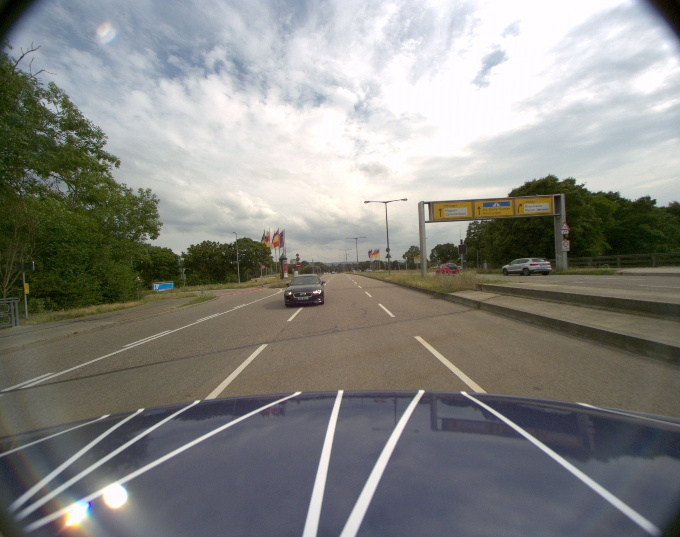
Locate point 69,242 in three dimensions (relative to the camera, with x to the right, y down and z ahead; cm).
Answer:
(-1438, -151, 1265)

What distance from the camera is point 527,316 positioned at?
6658mm

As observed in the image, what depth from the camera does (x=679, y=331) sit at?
171 inches

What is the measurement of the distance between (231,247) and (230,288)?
112ft

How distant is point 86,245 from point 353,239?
5644 cm

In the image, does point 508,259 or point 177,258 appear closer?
point 508,259

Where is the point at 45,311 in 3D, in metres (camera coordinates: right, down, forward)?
(-13.61, 1.87, 10.98)

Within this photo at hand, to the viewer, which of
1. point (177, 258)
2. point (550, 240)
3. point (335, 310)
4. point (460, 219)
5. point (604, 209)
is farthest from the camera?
point (177, 258)

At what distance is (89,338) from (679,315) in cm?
1502

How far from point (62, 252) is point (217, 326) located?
35.8 feet

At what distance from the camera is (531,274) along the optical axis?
2023 centimetres

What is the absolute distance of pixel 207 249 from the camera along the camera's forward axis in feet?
197

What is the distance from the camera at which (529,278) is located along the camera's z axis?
19537 millimetres

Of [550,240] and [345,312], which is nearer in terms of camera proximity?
[345,312]

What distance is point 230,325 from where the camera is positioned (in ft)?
26.8

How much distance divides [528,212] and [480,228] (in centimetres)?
3537

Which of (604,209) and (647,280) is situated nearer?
(647,280)

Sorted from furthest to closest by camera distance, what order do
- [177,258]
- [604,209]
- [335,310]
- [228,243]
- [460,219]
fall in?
1. [228,243]
2. [177,258]
3. [604,209]
4. [460,219]
5. [335,310]

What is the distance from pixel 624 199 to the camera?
36.1 metres

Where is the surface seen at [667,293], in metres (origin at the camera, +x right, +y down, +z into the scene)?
(11.85, 0.79, 8.68)

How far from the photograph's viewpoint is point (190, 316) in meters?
11.0

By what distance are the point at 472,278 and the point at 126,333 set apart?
1542 centimetres

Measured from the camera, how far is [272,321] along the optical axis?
27.2 ft
